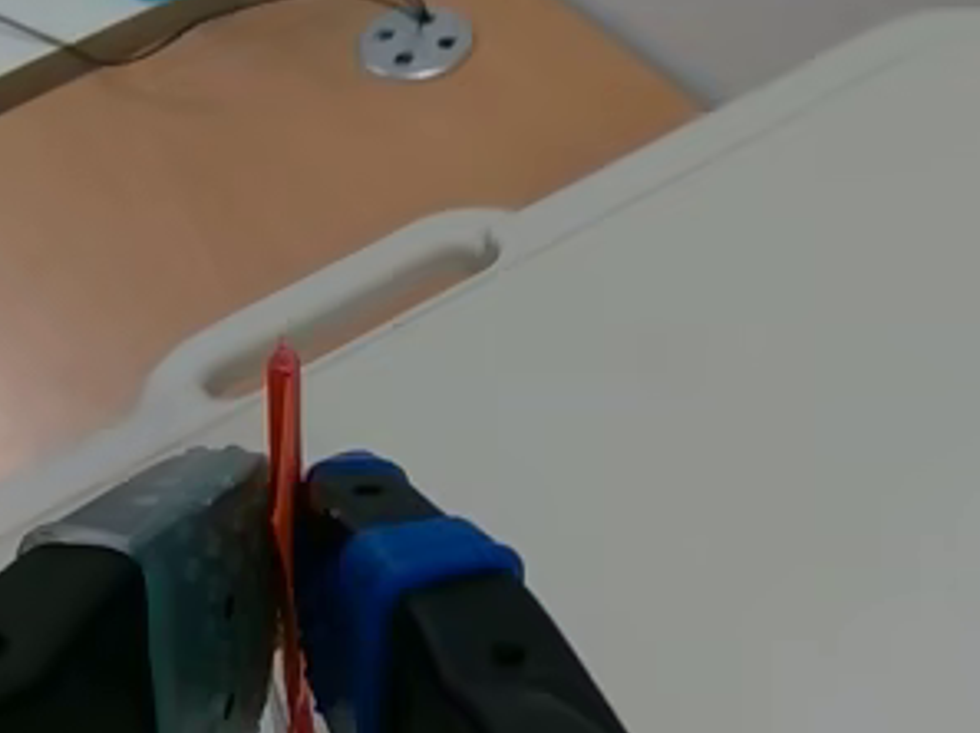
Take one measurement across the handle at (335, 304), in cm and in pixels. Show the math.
Actual size: about 13.6 cm
Opposite edges: (138, 411), (501, 216)
Size in pixels = sqrt((501 - 138)^2 + (411 - 216)^2) = 412 px
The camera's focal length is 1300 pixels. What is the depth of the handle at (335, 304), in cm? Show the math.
Distance = focal length * actual size / size in pixels = 1300 * 13.6 / 412 = 42.9 cm
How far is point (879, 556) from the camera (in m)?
0.35
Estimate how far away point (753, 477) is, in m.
0.36
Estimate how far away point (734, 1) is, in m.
0.72
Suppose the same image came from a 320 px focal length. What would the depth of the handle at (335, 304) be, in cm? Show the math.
Distance = focal length * actual size / size in pixels = 320 * 13.6 / 412 = 10.6 cm
